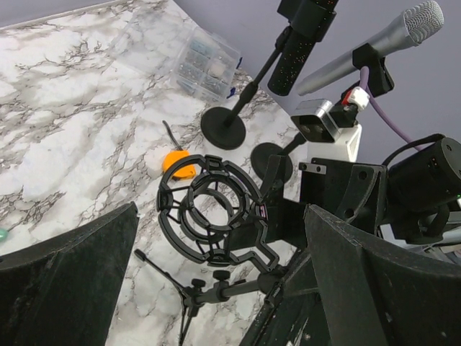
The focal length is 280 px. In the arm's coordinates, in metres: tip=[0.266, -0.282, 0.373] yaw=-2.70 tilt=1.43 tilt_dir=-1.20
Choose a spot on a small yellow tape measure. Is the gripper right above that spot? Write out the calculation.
Small yellow tape measure: pixel (188, 172)
Spot straight below the gripper: (180, 250)
Error right in the picture ≈ 0.064 m
Error up in the picture ≈ 0.225 m
Picture right, in the arm's axes = (cos(yaw), sin(yaw)) = (cos(-2.70), sin(-2.70)) = (-0.904, -0.427)
Picture up, in the arm's axes = (-sin(yaw), cos(yaw)) = (0.427, -0.904)
Move = error right * picture right + error up * picture up = 0.064 * (-0.904, -0.427) + 0.225 * (0.427, -0.904) = (0.038, -0.231) m
Target = tip + move = (0.266, -0.282) + (0.038, -0.231) = (0.304, -0.513) m
Distance to move = sqrt(0.038^2 + (-0.231)^2) = 0.234 m
Lined up (within 0.02 m)? 0.234 >= 0.02, so no
